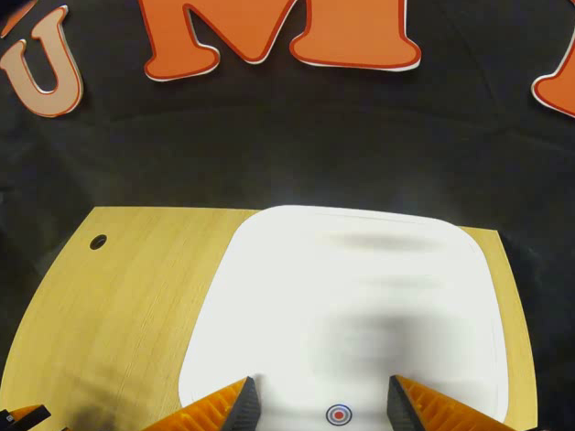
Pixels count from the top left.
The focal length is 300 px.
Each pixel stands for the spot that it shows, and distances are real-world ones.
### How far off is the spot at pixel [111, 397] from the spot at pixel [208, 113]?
The distance separating the spot at pixel [208, 113] and the spot at pixel [111, 397] is roughly 54.7 cm.

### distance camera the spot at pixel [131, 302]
The distance from the camera to the spot at pixel [131, 302] is 49.2 cm.

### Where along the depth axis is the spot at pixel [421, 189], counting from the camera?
The spot at pixel [421, 189] lies at roughly 45.4 cm from the camera.

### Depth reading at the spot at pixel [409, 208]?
The distance between the lens and the spot at pixel [409, 208] is 50.1 cm.

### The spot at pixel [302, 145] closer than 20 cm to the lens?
no

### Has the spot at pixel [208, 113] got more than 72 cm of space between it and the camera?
no

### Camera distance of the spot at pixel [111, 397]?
The spot at pixel [111, 397] has a depth from the camera of 34.1 cm.

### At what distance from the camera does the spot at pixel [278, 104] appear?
Relative to the camera, the spot at pixel [278, 104] sits at a depth of 37.2 cm.

